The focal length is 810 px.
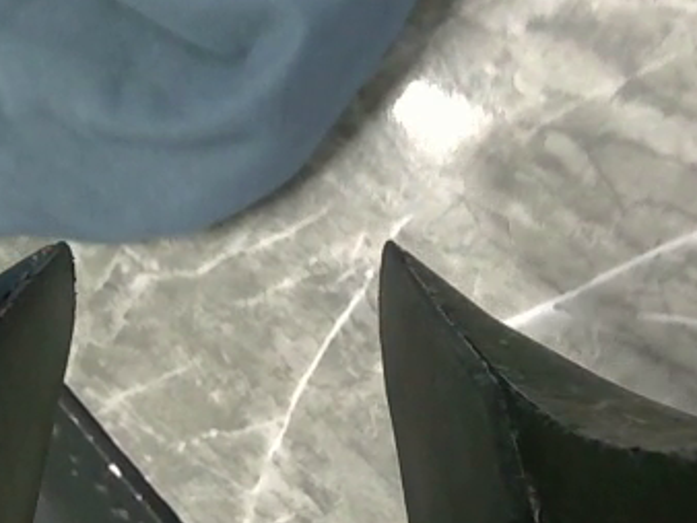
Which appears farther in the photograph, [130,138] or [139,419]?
[139,419]

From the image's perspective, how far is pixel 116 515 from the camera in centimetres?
31.3

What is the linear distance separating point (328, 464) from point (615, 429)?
20.0 centimetres

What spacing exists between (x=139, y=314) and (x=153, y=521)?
8.0 centimetres

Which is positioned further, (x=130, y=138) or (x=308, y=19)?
(x=130, y=138)

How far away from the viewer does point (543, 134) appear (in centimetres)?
21.3

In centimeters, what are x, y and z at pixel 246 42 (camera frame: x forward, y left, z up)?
(19.9, 2.6, 5.5)

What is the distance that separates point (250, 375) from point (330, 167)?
0.253 feet

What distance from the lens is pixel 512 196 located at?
0.22 meters

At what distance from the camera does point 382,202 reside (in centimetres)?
23.6

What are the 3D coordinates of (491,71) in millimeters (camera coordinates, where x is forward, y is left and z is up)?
(214, -37, 50)

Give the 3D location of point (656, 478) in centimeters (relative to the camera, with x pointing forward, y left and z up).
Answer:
(5.0, -1.7, -1.2)

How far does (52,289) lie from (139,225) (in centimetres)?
12.6

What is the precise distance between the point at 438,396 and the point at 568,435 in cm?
3.4

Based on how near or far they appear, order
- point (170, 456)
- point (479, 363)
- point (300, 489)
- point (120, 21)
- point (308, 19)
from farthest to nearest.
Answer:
point (170, 456) → point (300, 489) → point (120, 21) → point (308, 19) → point (479, 363)

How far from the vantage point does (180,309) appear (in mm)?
279

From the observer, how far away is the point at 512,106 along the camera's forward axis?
0.21 metres

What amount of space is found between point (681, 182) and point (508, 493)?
0.15 metres

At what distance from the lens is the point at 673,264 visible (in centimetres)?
20.7

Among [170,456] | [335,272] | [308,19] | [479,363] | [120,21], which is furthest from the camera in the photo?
[170,456]

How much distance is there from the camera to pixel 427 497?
0.364ft

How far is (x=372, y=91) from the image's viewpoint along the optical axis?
0.23m
